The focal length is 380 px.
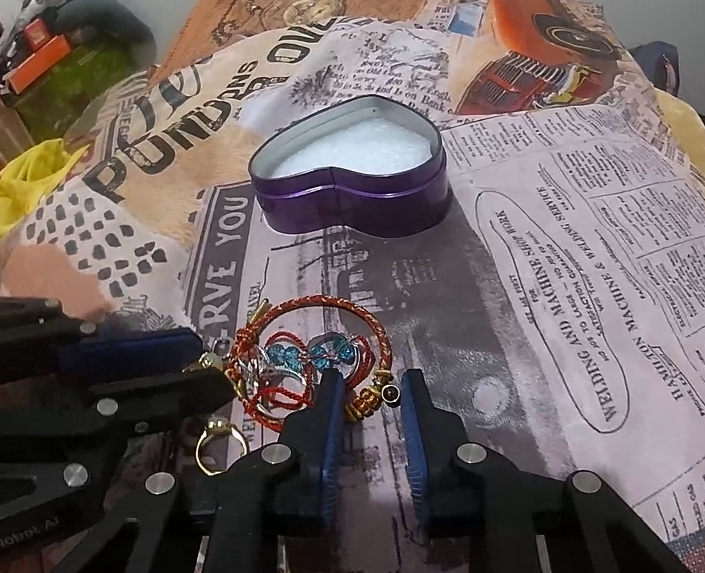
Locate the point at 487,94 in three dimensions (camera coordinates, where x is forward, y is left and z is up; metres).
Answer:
(0.247, -0.101, 0.146)

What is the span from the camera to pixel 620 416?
0.097 meters

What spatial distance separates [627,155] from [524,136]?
0.072 m

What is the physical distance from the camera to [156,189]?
0.209 m

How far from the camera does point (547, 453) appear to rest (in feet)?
0.320

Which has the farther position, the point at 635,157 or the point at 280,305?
the point at 635,157

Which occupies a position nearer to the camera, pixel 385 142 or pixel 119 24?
pixel 385 142

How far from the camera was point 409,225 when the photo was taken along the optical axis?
0.172 m

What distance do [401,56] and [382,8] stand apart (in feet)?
1.219

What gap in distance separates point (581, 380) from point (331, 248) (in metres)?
0.123

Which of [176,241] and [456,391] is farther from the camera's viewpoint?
[176,241]

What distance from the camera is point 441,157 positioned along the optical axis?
16.4cm

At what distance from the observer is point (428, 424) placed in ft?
0.288

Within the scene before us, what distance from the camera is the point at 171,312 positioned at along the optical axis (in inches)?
6.16

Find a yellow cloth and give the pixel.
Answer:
(7,215)

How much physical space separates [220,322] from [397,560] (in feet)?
0.390

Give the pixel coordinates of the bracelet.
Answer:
(311, 361)

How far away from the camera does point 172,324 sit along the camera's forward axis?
15.3 cm

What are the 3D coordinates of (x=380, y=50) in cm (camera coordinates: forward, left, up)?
(27.9, -2.3, 20.3)
